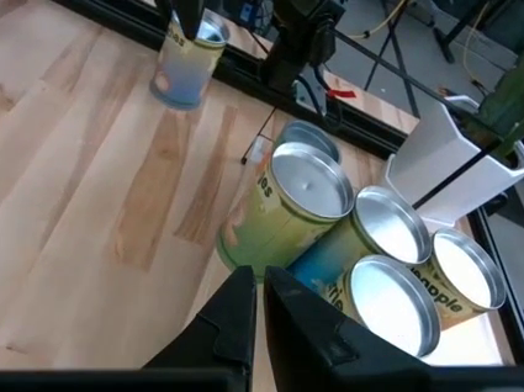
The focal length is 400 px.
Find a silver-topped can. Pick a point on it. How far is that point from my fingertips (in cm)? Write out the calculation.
Where the fingertips would meet: pixel (267, 288), depth ≈ 10.9 cm
Silver-topped can: pixel (189, 57), depth ≈ 44.2 cm
Forward = object depth - fingertip depth = 44.2 - 10.9 = 33.3 cm
Right of the fingertips ≈ -5.3 cm
Down from the fingertips ≈ -19.7 cm
Total distance = sqrt(forward^2 + right^2 + down^2) = sqrt(33.3^2 + (-5.3)^2 + (-19.7)^2) = 39.1 cm
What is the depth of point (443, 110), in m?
0.483
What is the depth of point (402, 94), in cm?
297.0
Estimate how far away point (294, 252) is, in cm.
29.9
